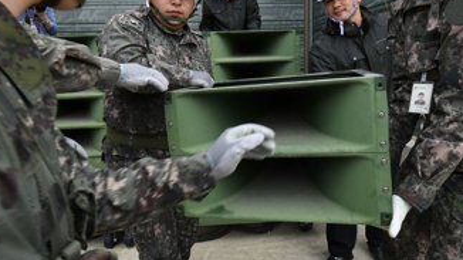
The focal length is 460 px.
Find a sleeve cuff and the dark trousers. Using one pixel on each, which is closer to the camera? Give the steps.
Sleeve cuff: pixel (416, 192), depth ≈ 127.5 cm
Dark trousers: pixel (348, 239), depth ≈ 222.9 cm
Depths: 127.5 < 222.9
Answer: sleeve cuff
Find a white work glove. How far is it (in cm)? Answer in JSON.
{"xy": [240, 148], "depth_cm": 106.3}
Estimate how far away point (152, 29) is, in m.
1.88
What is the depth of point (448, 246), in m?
1.36
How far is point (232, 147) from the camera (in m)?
1.07
